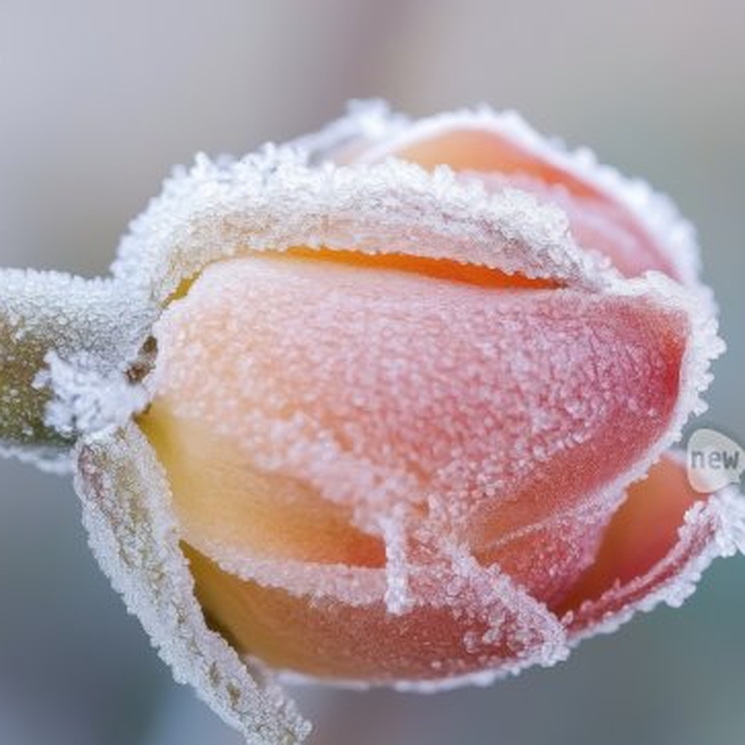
**Give the 3D distance separating the frost-covered flower bud @ (x=364, y=409) and the orange petal @ (x=546, y=185). Measure in inches. Just the number.**
0.5

